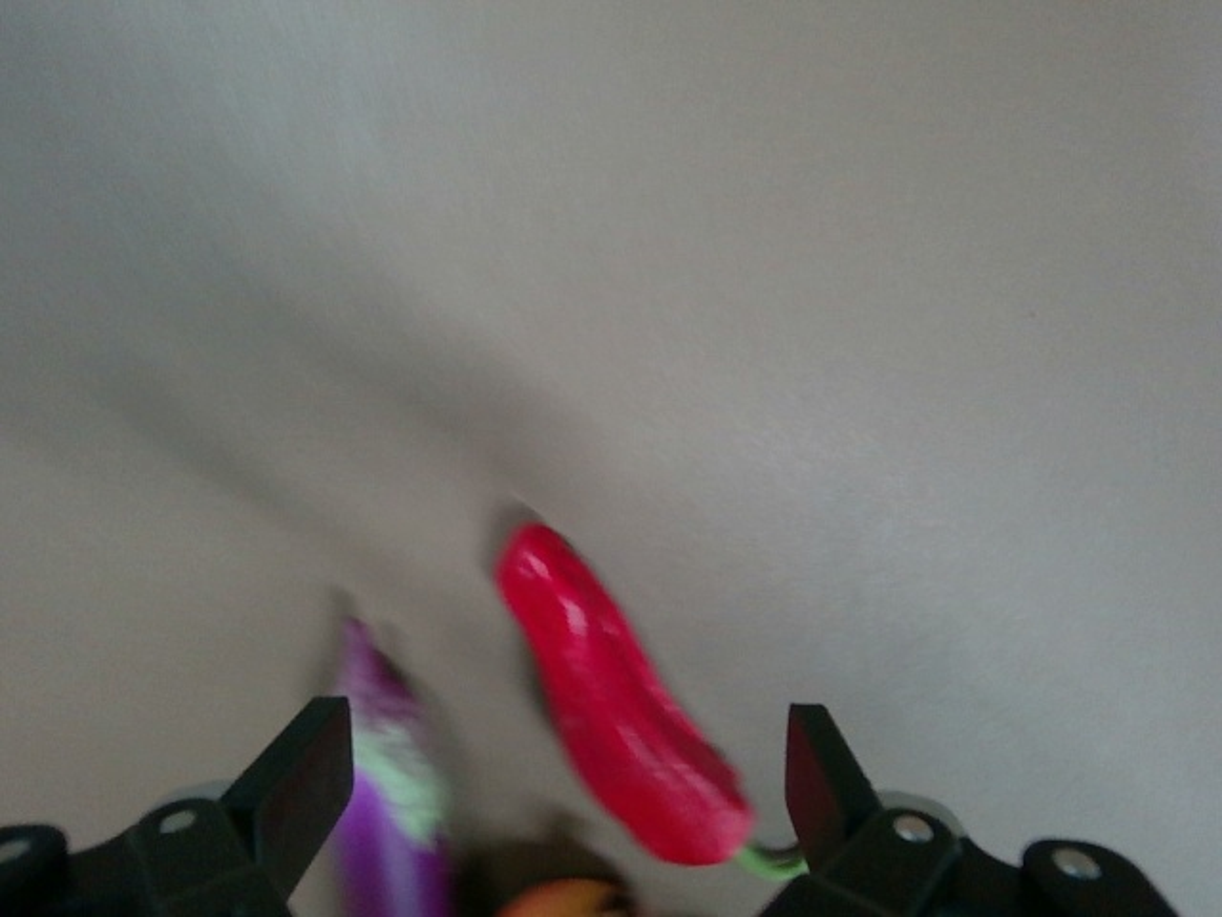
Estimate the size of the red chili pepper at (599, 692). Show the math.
Actual size: about 12.7 cm
Edges: (502, 555), (719, 860)
Apparent size = sqrt((719 - 502)^2 + (860 - 555)^2) = 374 px
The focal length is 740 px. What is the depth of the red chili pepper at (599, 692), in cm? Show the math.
Depth = focal length * actual size / apparent size = 740 * 12.7 / 374 = 25.1 cm
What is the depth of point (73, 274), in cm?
23.3
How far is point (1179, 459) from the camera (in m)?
0.28
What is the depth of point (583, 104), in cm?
23.7
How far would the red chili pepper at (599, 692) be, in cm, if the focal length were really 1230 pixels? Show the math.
Depth = focal length * actual size / apparent size = 1230 * 12.7 / 374 = 41.8 cm
